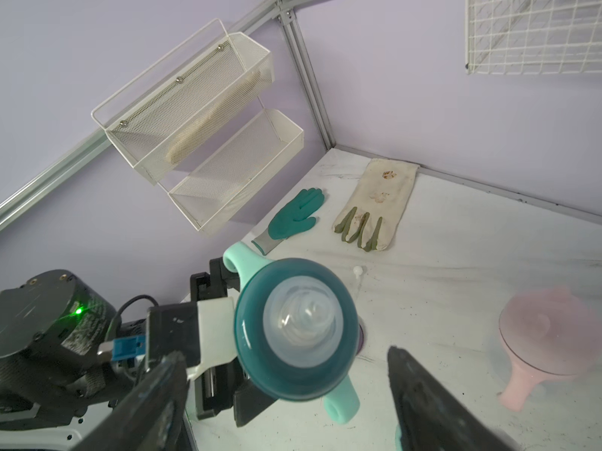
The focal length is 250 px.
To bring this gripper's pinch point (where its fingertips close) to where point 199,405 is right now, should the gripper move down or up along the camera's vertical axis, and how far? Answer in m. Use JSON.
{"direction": "down", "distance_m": 0.071}

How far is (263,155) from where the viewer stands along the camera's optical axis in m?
0.689

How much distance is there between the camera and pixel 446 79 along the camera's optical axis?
474 mm

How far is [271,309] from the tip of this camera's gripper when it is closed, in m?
0.031

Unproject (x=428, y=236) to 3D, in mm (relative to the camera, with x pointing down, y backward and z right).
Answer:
(20, -525, 253)

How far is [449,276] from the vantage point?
0.466m

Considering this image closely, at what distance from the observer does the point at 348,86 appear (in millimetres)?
651

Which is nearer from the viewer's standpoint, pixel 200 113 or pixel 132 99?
pixel 200 113

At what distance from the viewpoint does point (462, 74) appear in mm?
450

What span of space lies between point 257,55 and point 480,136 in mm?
460

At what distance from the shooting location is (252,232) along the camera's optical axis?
73.9 cm

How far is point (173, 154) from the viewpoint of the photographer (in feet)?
1.465

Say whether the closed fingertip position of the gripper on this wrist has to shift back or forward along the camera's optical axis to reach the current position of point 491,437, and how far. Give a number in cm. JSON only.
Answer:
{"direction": "back", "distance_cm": 3.4}

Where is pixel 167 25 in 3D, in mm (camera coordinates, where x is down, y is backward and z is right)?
(-370, -478, -266)

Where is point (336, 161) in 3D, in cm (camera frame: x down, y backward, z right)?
(-18.2, -77.9, 10.4)

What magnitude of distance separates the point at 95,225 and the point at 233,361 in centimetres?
52.4

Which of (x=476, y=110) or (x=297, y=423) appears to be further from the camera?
(x=476, y=110)

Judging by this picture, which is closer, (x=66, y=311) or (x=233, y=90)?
(x=66, y=311)

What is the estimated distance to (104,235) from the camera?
541 mm

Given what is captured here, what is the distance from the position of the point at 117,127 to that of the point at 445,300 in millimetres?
672

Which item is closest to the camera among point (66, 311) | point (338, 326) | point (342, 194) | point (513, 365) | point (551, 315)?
point (338, 326)

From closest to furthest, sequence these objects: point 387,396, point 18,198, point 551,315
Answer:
point 551,315 → point 387,396 → point 18,198

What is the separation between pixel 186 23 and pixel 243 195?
13.59 inches

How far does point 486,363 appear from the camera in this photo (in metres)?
0.380

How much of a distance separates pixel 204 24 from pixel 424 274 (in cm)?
64.7

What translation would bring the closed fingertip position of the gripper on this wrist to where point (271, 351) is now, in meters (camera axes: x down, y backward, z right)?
(0.006, -0.023, -0.008)

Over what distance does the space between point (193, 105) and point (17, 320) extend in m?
0.499
